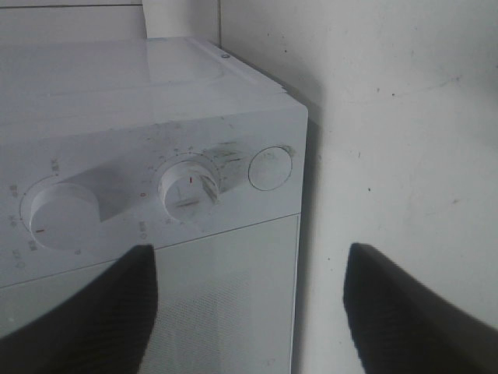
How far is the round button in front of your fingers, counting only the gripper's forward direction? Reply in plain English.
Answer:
Roughly 0.165m.
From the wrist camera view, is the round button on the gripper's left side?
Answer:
No
